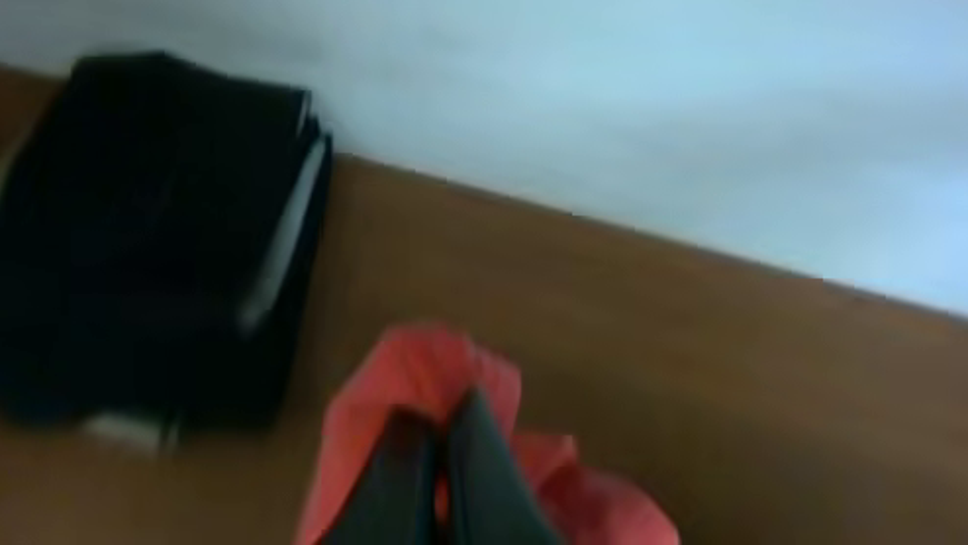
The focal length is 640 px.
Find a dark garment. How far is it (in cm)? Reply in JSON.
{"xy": [79, 328], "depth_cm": 46.6}
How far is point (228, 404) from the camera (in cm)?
45.5
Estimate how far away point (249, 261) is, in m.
0.49
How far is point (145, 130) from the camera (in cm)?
54.7
